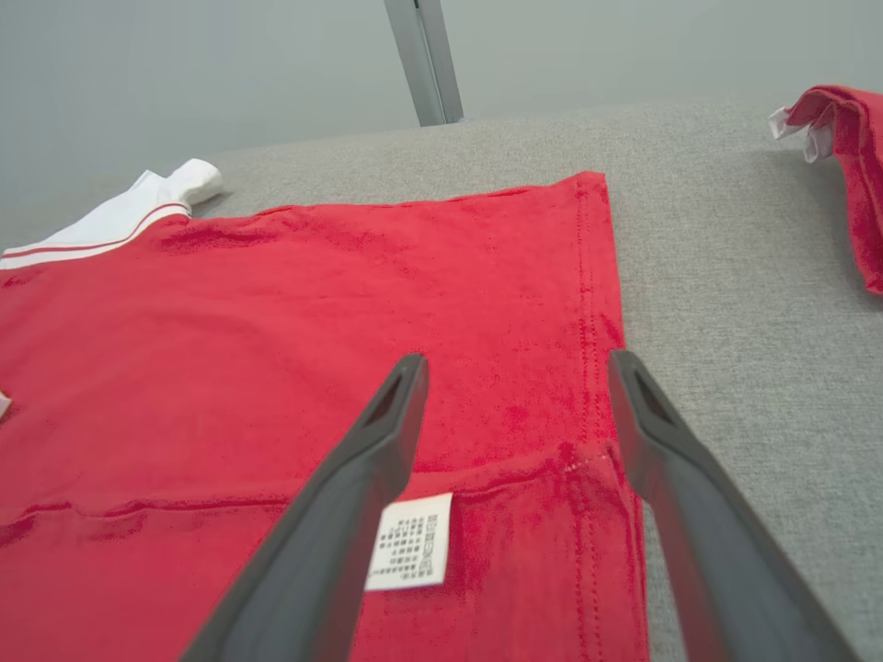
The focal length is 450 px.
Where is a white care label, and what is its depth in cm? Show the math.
Pixel: (409, 559)
Edge pixels: (405, 587), (411, 500)
Span in the image = sqrt((411 - 405)^2 + (587 - 500)^2) = 87 px
Actual span: about 2.7 cm
Depth = focal length * actual span / span in the image = 450 * 2.7 / 87 = 14.0 cm
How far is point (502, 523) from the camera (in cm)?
14.8
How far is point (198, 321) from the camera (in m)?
0.24
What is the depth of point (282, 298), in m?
0.24
